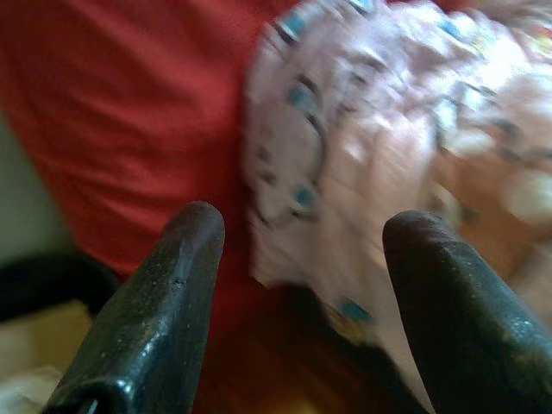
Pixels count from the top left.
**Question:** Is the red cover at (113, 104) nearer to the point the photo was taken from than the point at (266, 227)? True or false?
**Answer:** true

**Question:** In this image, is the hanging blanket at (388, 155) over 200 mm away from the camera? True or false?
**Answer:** true

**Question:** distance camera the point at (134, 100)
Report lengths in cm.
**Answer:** Maybe 35.2 cm.

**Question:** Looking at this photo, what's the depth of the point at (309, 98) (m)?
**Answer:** 0.438 m from the camera.

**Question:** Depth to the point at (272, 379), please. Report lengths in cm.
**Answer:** The depth is 76.8 cm.

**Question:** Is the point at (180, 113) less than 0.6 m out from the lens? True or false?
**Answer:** true

